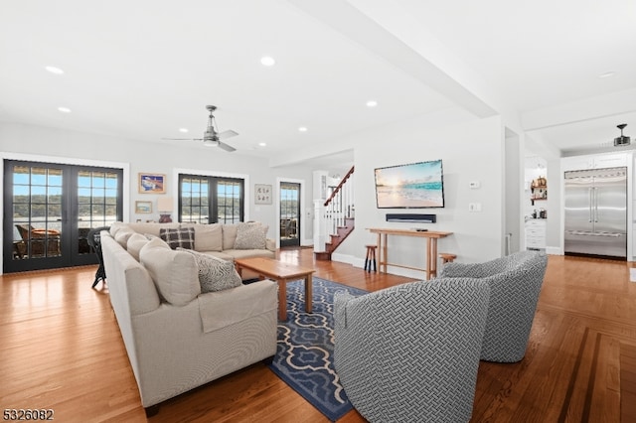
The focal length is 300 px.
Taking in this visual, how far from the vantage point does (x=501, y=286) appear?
2133mm

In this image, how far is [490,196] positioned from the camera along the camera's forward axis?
14.0 ft

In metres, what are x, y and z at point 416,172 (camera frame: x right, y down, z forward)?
(1.65, -0.65, 5.00)

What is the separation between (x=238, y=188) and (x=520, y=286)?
23.6ft

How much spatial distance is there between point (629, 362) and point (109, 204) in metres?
8.06

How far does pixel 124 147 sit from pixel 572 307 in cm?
815

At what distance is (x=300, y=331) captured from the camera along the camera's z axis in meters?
2.84

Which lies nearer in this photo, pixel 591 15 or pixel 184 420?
pixel 184 420

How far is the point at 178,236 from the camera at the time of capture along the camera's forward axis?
491 cm

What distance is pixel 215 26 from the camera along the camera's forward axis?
2557mm

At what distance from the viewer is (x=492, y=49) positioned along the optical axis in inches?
115

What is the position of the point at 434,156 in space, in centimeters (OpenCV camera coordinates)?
(191, -90, 491)

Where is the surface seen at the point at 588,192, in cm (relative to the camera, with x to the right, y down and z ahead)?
(631, -45, 698)

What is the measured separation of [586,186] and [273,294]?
8.22 meters

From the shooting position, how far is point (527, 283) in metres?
2.16

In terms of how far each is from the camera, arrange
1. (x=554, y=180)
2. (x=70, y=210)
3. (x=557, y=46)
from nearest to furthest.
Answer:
(x=557, y=46) → (x=70, y=210) → (x=554, y=180)

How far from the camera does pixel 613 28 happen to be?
8.46ft

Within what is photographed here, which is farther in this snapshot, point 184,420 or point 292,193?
point 292,193

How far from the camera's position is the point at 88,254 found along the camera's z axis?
6160 mm

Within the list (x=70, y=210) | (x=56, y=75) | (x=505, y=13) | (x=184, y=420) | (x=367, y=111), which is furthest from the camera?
(x=70, y=210)

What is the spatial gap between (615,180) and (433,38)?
6.89 metres

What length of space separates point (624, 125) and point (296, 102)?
578 centimetres

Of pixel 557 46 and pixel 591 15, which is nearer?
pixel 591 15
